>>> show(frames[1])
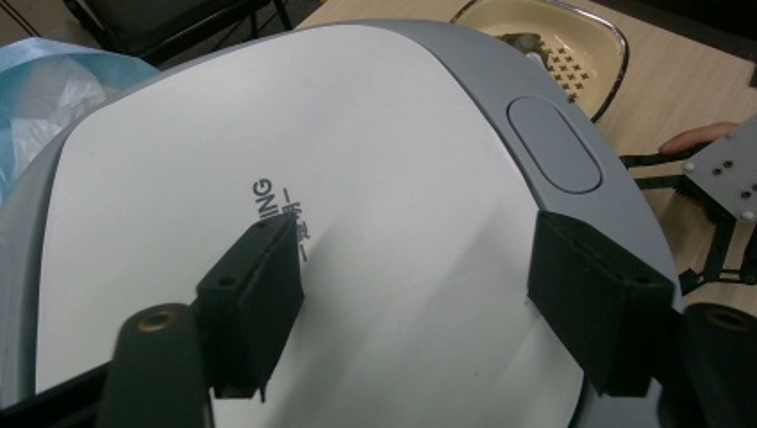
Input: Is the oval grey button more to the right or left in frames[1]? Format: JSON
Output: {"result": "right"}
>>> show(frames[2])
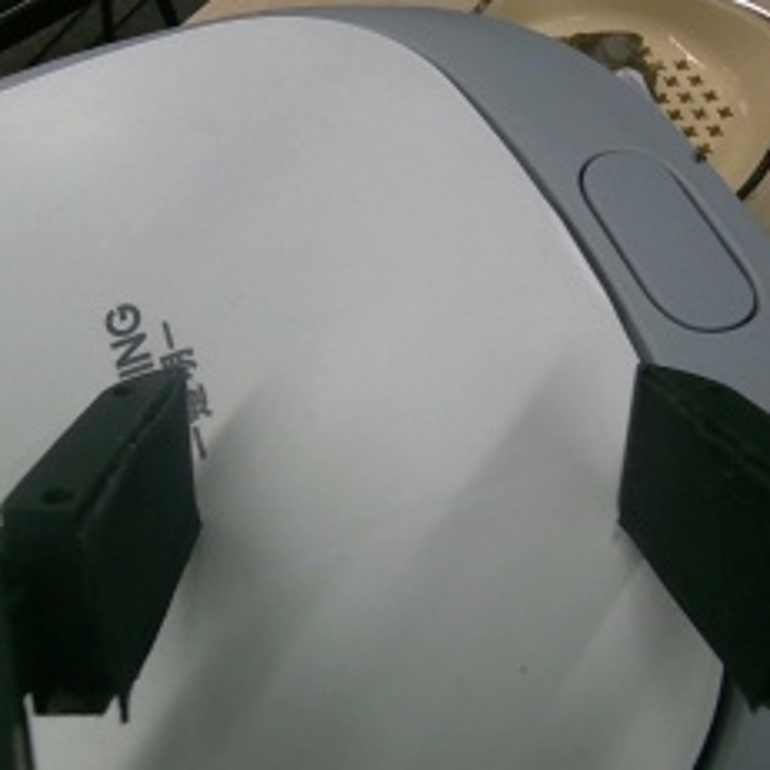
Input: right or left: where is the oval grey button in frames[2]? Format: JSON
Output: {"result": "right"}
